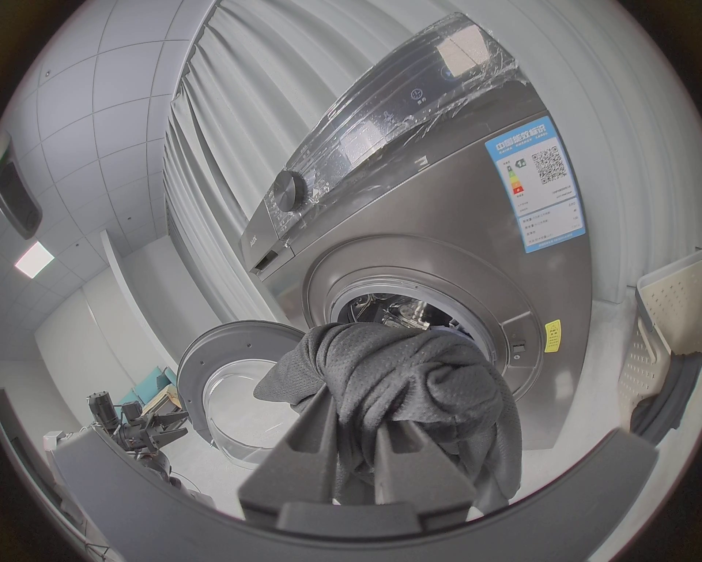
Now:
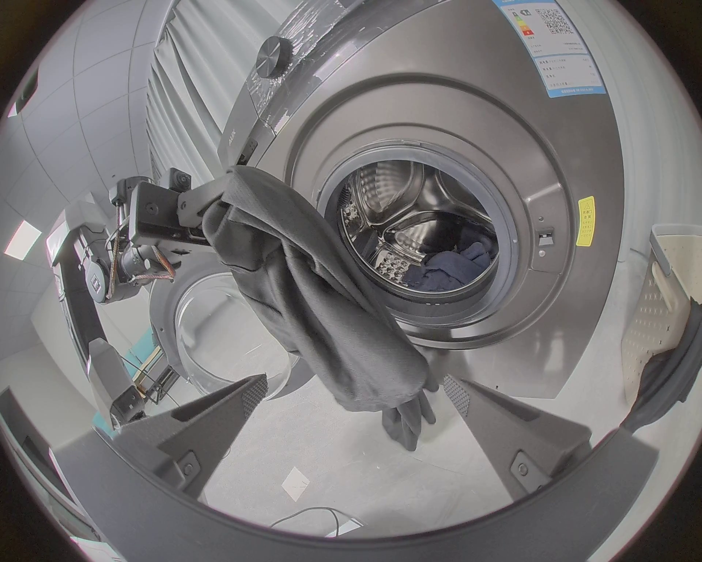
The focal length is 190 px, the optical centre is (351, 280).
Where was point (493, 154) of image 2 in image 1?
[473, 294]
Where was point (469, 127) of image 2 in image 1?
[454, 275]
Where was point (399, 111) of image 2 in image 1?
[398, 258]
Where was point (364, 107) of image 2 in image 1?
[369, 250]
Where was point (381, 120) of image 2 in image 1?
[383, 263]
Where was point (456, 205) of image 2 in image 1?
hidden
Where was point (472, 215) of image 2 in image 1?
hidden
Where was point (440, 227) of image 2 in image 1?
hidden
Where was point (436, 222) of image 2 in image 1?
hidden
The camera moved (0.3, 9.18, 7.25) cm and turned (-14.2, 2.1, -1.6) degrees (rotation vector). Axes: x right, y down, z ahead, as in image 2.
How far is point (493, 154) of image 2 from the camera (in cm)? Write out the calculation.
Same point in image 1: (473, 294)
Lens distortion: too large to triangulate
Estimated depth ≈ 13.7 cm
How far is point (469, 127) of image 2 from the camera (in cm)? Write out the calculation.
Same point in image 1: (454, 275)
Lens distortion: too large to triangulate
Estimated depth ≈ 13.1 cm
